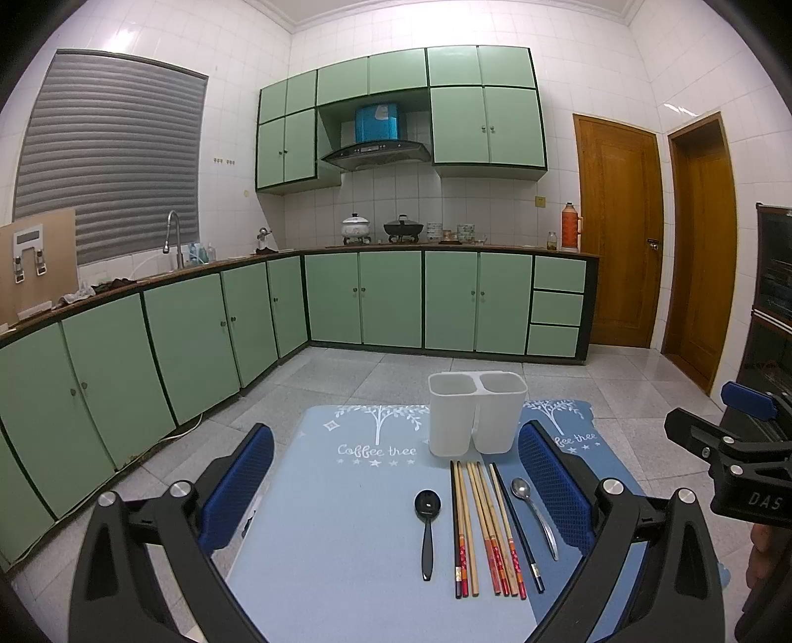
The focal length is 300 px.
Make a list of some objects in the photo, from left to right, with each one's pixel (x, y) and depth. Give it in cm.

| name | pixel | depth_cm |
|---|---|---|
| white cooking pot | [355, 226] | 223.4 |
| black range hood | [361, 156] | 197.5 |
| black cooking pot | [403, 228] | 214.4 |
| black spoon | [427, 502] | 36.1 |
| wooden chopstick | [511, 577] | 23.9 |
| silver metal spoon | [520, 488] | 37.4 |
| orange thermos bottle | [570, 217] | 171.5 |
| brown wooden door | [620, 184] | 179.7 |

